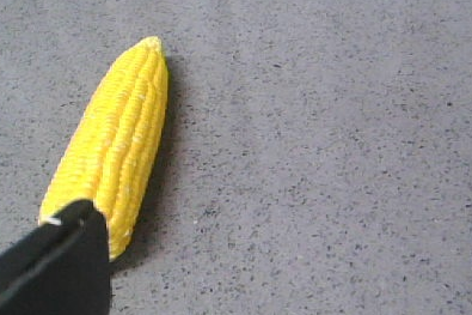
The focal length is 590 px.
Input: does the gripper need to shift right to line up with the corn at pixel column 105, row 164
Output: No
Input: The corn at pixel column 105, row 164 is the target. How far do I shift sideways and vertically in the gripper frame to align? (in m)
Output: Move 0.098 meters to the left and 0.081 meters down.
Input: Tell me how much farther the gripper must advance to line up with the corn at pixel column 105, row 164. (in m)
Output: I'd say 0.175 meters.
